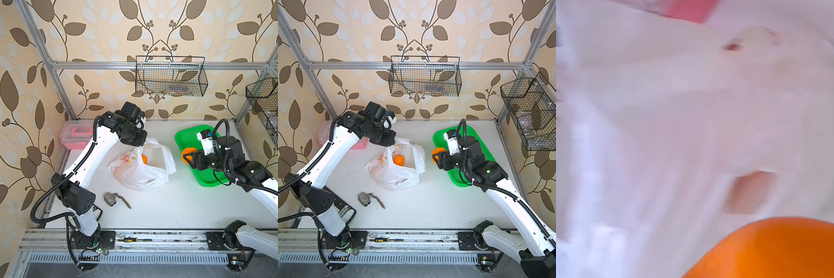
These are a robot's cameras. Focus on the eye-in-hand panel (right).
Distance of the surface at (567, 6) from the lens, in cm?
23.4
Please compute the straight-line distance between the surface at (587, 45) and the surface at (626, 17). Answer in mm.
31
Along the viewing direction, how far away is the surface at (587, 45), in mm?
231
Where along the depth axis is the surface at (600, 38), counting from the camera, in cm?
23.5
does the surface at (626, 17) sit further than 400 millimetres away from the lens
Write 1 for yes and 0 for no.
0
